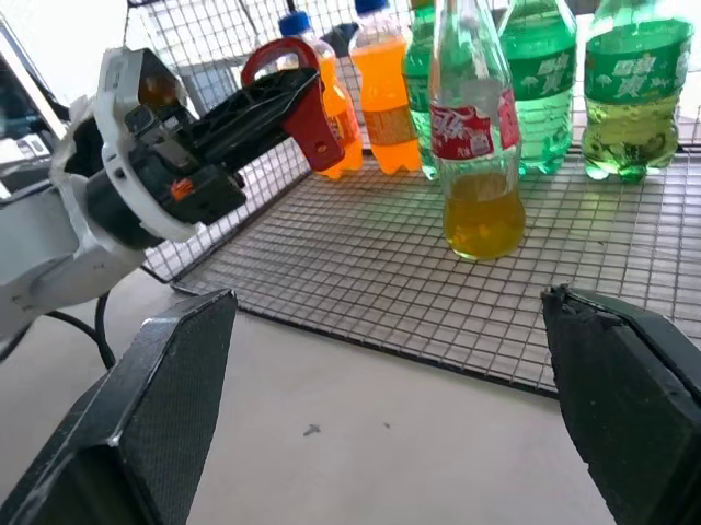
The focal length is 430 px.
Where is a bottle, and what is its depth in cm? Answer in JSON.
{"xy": [475, 139], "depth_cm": 24.6}
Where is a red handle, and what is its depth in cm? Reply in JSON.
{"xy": [308, 126], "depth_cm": 23.6}
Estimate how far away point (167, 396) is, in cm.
6.7
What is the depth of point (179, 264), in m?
0.393
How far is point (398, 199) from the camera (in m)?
0.387
